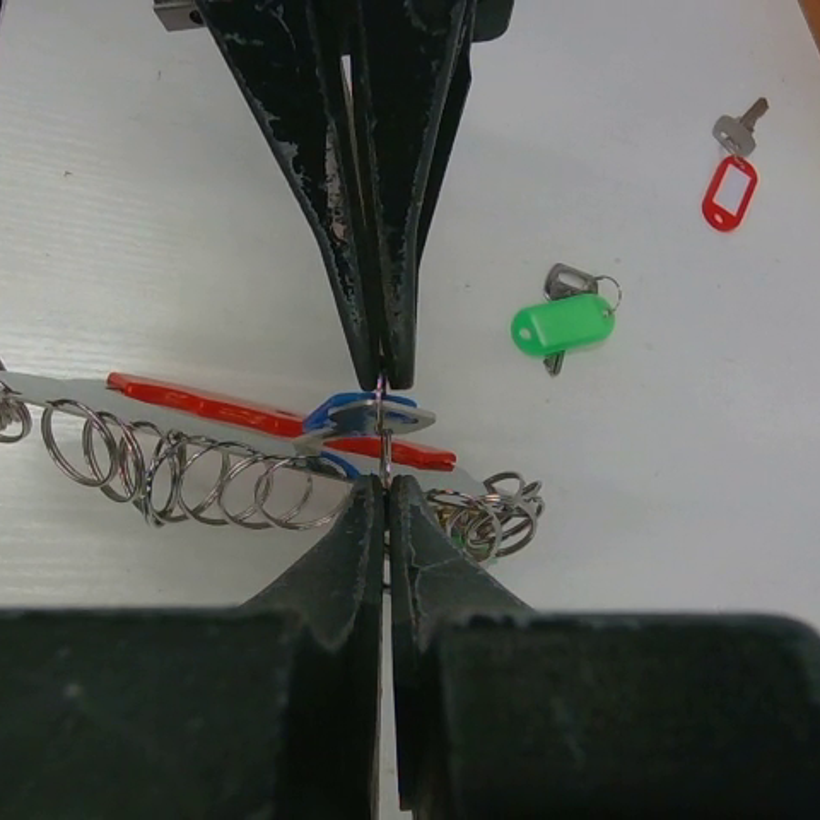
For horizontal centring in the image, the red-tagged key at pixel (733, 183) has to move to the left.
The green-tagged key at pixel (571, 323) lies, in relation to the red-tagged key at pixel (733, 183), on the left side of it in the image.
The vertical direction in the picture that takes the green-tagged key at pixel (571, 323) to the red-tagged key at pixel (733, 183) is up.
